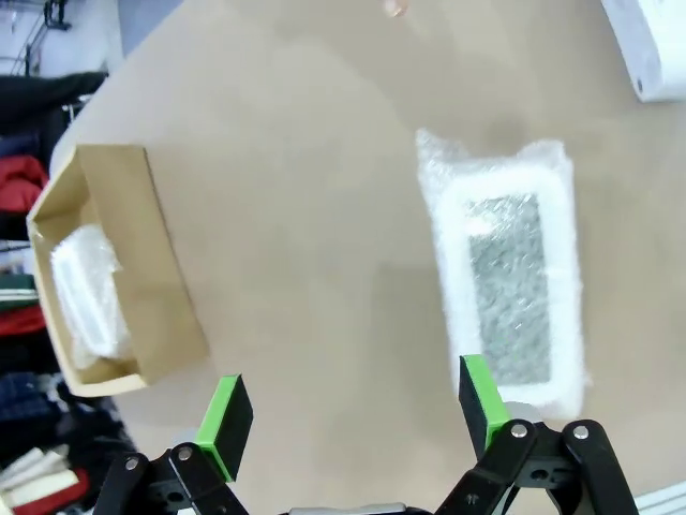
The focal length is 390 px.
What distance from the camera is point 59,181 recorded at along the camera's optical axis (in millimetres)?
332

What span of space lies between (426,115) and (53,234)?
1.571 feet

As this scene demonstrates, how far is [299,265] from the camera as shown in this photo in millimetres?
319

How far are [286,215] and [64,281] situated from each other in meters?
0.299

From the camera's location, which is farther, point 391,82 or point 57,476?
point 57,476

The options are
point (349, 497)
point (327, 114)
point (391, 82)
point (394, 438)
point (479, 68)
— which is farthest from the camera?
point (349, 497)

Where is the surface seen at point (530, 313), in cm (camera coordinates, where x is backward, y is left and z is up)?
(-19.8, -10.1, -2.8)

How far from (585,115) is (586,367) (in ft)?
0.571

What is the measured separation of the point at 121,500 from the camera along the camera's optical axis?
7.3 cm

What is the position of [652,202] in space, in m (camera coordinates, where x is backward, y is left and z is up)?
(-0.199, -0.202, 0.040)

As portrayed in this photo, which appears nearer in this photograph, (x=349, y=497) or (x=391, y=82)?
(x=391, y=82)

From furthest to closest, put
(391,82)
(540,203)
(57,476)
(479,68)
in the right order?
1. (57,476)
2. (391,82)
3. (479,68)
4. (540,203)

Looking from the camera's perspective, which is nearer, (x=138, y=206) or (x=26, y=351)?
(x=138, y=206)

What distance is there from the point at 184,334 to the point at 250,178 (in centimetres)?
16.8

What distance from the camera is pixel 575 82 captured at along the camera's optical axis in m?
0.207

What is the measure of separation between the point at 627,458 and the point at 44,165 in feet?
7.087

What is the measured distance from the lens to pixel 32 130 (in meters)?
1.436

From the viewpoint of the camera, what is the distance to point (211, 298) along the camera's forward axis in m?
0.368

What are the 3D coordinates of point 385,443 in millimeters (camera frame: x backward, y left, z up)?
(-314, -34, -157)

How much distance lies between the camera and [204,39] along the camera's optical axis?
0.323 m

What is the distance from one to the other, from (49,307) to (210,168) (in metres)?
0.292

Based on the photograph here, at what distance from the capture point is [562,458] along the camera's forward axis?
0.082 meters

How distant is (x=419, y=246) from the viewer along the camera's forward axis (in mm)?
274
